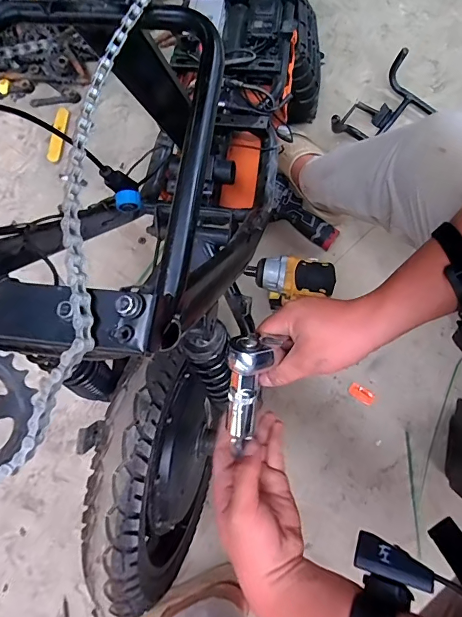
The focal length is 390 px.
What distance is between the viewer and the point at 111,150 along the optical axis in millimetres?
948

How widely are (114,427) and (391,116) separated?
85.1 cm

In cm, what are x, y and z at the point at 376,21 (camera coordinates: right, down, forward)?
(37.9, -75.2, 86.1)

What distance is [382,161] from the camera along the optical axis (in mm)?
484

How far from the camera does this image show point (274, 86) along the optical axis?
63.9 cm

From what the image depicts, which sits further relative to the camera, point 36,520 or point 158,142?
point 36,520

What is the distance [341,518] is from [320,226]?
1.816 feet

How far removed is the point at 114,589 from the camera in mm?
491

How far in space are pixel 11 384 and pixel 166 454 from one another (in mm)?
334

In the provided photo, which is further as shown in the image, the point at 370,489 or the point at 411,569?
the point at 370,489

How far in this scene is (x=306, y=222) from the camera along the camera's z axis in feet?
2.712

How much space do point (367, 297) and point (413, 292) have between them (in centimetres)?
4.1

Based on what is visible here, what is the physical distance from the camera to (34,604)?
0.845 meters

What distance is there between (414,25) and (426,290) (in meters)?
0.940

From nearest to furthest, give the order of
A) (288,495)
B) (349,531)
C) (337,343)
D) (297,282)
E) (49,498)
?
1. (337,343)
2. (288,495)
3. (297,282)
4. (349,531)
5. (49,498)

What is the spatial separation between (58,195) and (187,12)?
0.768 metres

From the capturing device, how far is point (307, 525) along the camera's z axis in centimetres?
79.2

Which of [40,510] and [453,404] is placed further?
[40,510]

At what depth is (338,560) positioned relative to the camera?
78.5 cm

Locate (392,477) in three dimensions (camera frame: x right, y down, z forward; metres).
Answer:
(0.316, 0.309, 0.789)

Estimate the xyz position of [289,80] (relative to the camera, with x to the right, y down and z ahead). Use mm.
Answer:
(110, -432, 666)

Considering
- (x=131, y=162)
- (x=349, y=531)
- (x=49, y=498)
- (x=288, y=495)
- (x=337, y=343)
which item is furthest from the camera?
(x=131, y=162)

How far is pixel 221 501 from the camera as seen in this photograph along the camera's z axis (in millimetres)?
427
